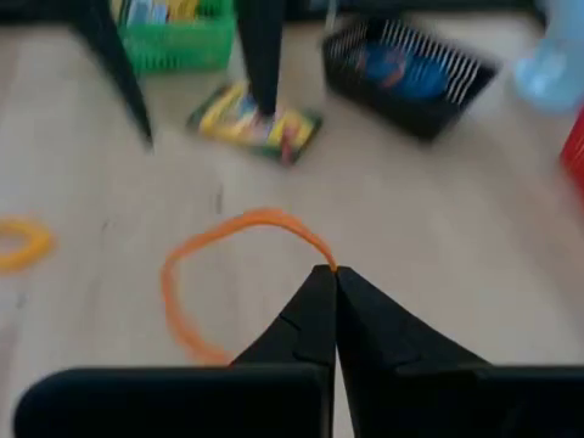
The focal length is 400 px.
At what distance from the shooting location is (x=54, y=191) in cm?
32.3

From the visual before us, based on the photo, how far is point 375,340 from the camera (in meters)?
0.068

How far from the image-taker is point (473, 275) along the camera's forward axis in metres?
0.307

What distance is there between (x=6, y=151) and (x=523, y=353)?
1.453 ft

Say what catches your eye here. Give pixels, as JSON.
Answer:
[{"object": "orange rubber band", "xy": [226, 286]}, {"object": "crayon box", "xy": [253, 124]}]

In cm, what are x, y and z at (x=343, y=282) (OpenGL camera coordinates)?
(1.2, -1.5, -9.2)

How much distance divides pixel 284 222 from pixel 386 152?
0.133 meters

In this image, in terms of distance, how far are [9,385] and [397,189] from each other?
31.4cm

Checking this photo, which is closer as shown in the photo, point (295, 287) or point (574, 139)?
point (295, 287)

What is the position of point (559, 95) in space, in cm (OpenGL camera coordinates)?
(30.5, 14.1, -44.1)

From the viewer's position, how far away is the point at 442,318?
28.4 cm

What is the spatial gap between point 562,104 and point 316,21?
310 mm

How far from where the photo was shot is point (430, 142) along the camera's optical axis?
381mm

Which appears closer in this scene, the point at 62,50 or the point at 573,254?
the point at 573,254

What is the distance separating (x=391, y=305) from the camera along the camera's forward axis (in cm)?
7.9

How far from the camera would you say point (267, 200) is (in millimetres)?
335

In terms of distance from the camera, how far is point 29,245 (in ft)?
0.949

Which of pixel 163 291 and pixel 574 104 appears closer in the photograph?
pixel 163 291
